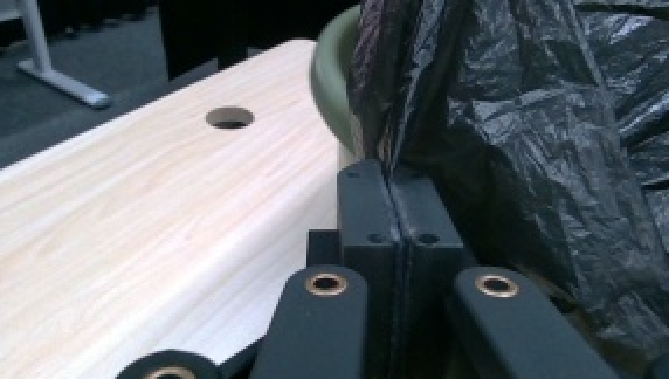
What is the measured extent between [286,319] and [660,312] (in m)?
0.071

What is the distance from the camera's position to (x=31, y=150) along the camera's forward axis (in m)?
1.601

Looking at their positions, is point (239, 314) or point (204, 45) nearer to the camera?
point (239, 314)

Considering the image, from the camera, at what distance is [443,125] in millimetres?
105

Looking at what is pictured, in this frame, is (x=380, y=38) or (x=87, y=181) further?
(x=87, y=181)

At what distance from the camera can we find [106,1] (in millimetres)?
2474

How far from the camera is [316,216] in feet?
1.351

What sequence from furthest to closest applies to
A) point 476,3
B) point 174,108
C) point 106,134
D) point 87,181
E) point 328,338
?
point 174,108 → point 106,134 → point 87,181 → point 476,3 → point 328,338

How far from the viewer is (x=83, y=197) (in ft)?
1.323

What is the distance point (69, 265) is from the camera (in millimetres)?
345

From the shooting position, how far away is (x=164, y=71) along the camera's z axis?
2139mm

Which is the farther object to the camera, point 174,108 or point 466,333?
point 174,108

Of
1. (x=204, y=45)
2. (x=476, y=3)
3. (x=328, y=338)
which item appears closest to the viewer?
(x=328, y=338)

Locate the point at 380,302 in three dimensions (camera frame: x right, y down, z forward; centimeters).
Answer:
(0.7, 1.8, 8.2)

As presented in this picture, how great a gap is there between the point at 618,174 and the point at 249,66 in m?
0.585

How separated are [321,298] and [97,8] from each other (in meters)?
2.797

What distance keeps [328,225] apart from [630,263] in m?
0.316

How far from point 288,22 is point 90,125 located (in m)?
0.778

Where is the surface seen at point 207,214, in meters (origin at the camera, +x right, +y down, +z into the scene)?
(-0.100, 0.019, 0.401)

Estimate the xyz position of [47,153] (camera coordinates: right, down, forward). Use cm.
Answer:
(-25.5, -3.2, 44.8)

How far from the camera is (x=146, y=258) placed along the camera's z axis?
357 millimetres

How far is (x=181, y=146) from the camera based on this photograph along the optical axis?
47.6 centimetres

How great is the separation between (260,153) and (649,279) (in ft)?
1.339
